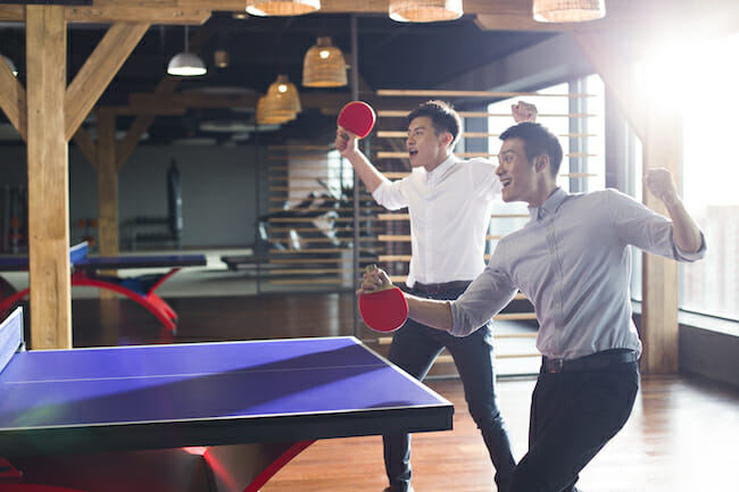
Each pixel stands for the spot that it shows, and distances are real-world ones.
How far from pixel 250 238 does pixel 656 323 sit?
730 inches

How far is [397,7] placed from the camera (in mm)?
2982

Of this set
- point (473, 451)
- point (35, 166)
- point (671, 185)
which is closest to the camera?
point (671, 185)

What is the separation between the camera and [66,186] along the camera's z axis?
514 centimetres

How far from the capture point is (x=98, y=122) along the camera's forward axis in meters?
11.8

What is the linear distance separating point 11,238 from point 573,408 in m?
19.9

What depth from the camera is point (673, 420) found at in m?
4.50

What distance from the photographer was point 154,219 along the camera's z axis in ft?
73.5

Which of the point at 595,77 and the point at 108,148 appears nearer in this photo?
the point at 595,77

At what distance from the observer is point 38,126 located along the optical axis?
5074mm

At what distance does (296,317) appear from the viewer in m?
8.71

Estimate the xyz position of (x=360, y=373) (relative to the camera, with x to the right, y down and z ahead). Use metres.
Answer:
(-0.02, 0.37, 2.37)

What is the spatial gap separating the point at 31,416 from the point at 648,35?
4.97m

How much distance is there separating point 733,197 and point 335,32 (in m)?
5.49

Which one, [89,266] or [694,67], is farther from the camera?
[89,266]

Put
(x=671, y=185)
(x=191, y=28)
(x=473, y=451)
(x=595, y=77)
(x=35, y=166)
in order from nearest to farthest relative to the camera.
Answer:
1. (x=671, y=185)
2. (x=473, y=451)
3. (x=35, y=166)
4. (x=595, y=77)
5. (x=191, y=28)

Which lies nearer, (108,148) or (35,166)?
(35,166)

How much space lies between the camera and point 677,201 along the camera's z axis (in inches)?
75.4

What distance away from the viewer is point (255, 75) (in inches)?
517

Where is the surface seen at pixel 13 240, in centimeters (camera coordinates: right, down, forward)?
(-866, -14, 1978)

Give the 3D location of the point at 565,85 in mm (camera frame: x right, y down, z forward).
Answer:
(1964, -1605, 8156)

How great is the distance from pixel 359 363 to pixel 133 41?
354 cm

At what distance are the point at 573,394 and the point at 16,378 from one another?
1.54m
